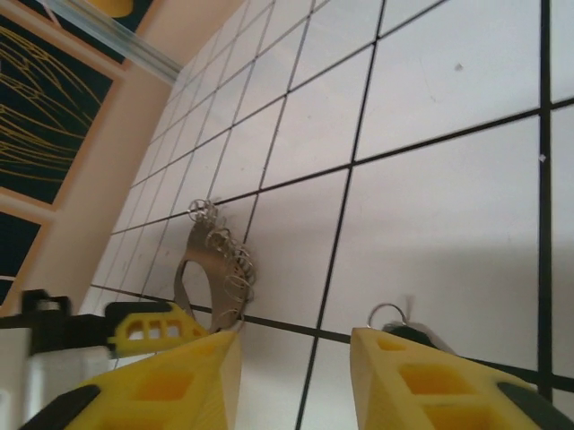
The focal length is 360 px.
depth at the key located at (408,331) = 14.2 cm
nearer the camera, point (53,12) or point (408,326) = point (408,326)
point (534,305) distance from viewpoint = 11.6 cm
